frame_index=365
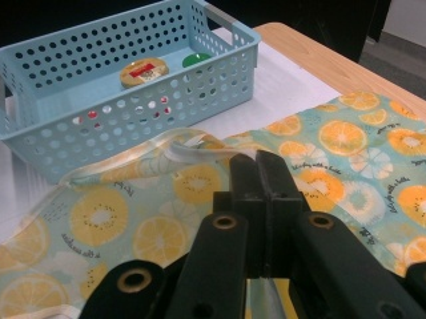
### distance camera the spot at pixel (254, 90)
40.1 centimetres

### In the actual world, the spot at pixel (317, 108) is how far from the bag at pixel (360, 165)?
9.4 centimetres

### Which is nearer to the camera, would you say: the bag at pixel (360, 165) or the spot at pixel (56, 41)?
The bag at pixel (360, 165)

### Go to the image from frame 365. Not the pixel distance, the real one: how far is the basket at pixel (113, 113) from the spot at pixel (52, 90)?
21.5 centimetres

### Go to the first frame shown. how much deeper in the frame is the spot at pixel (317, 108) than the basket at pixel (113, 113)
4.8 centimetres

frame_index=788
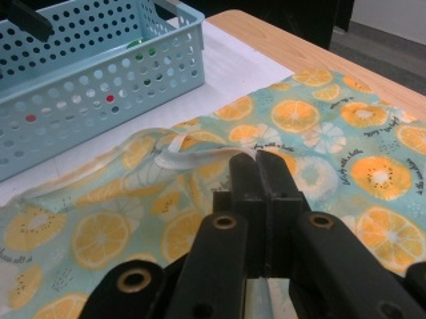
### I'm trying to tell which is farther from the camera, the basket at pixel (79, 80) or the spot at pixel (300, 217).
The basket at pixel (79, 80)

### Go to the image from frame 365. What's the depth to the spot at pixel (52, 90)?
45.0 centimetres

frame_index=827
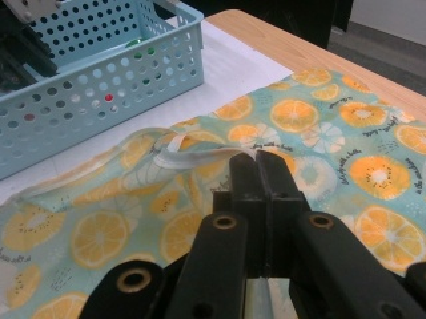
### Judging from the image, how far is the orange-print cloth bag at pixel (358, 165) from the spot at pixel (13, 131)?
32.0 centimetres

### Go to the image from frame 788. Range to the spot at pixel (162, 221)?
24.4 centimetres

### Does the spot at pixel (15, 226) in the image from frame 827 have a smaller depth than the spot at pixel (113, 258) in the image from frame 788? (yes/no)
No

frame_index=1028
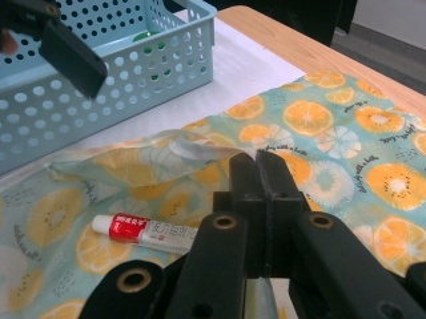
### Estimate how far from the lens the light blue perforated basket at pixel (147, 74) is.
30.3 centimetres

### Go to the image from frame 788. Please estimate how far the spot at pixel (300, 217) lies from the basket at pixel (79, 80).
27.1 centimetres

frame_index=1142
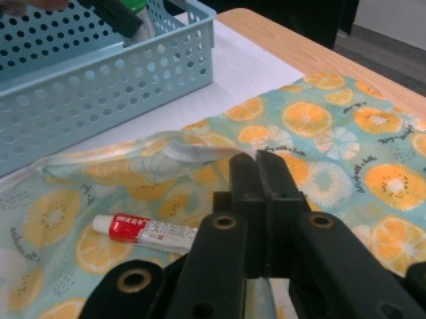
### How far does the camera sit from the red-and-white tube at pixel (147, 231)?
21.5 centimetres

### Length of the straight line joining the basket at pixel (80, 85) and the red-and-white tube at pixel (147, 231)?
15.5 centimetres

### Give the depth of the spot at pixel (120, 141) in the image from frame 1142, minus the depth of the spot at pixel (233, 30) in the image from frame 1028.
-13.6 centimetres

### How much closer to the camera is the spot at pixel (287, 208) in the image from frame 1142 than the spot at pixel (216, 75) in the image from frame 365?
25.1 centimetres

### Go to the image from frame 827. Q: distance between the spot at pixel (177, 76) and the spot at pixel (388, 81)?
26.7 centimetres

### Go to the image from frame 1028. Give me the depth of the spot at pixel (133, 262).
6.2 centimetres

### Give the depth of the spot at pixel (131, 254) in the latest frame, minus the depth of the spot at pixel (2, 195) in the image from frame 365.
-10.7 centimetres

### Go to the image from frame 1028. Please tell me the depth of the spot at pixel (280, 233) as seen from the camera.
7.9 centimetres

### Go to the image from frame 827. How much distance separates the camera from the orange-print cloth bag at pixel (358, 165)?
25.1 centimetres

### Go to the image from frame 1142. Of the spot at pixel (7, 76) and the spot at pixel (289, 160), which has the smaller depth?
The spot at pixel (289, 160)

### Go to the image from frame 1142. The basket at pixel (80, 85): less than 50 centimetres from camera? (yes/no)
Yes

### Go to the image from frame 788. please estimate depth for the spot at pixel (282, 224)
8.0 centimetres

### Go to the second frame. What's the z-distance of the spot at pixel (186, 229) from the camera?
23.6 centimetres

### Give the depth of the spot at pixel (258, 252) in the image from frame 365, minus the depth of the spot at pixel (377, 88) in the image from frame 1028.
-27.0 centimetres

